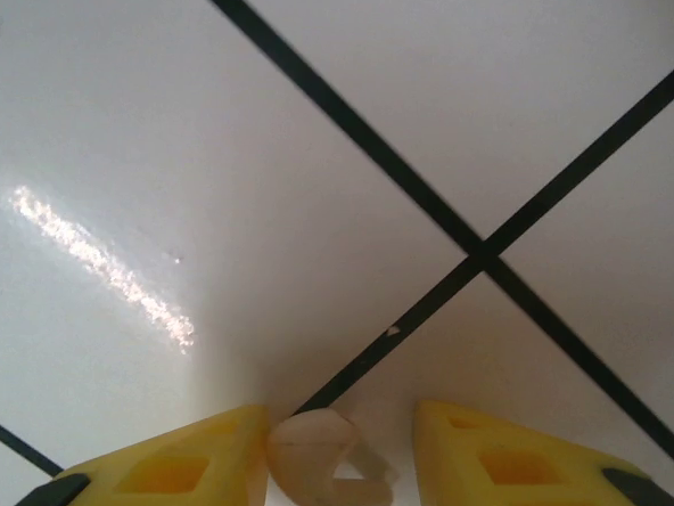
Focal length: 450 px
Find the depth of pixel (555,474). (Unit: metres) ~0.063 m
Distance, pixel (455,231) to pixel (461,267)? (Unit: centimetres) ~0.7 cm
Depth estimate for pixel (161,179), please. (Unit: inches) ~3.1 in
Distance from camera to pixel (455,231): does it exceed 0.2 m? no
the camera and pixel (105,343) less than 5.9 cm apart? no
